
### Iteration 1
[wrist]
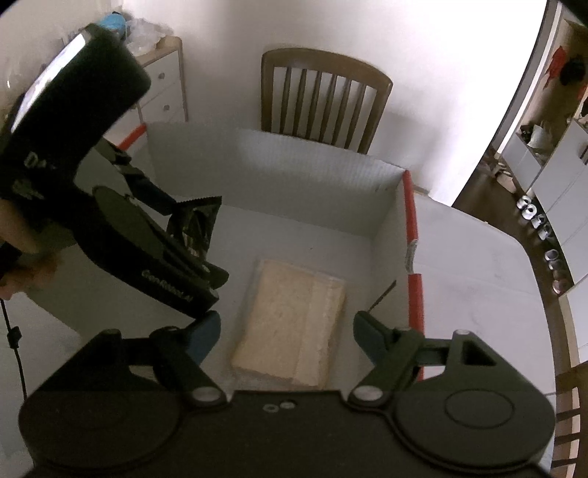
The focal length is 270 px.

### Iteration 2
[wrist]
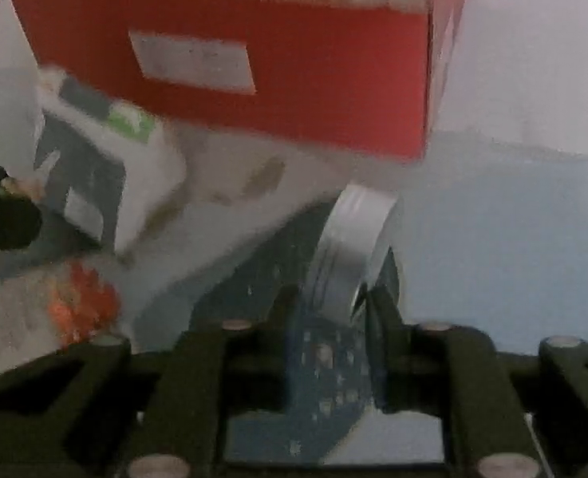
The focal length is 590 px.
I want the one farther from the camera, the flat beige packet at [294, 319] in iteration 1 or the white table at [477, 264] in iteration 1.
The white table is the farther one.
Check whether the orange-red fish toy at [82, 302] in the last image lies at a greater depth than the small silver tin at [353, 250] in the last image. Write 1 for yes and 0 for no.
1
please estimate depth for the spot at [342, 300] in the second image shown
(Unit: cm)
Looks like 13.7 centimeters.
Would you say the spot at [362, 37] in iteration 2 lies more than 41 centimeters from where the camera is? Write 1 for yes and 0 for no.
0
